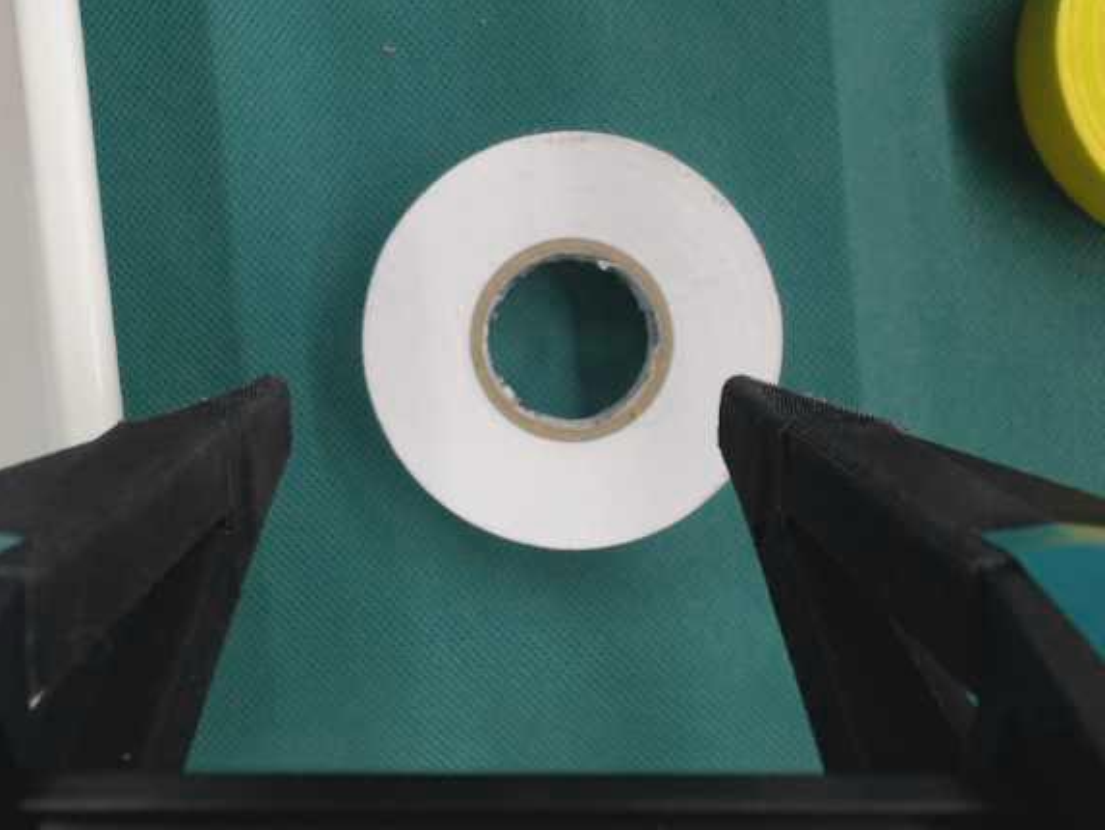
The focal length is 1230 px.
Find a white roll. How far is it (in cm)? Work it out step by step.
Pixel: (431, 338)
Edge pixels: (471, 524), (663, 154)
Size in the image = sqrt((663 - 471)^2 + (524 - 154)^2) = 417 px
Actual size ≈ 7.6 cm
Depth = focal length * actual size / size in the image = 1230 * 7.6 / 417 = 22.4 cm
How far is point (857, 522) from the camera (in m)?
0.117
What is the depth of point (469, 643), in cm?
24.1
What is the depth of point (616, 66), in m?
0.241
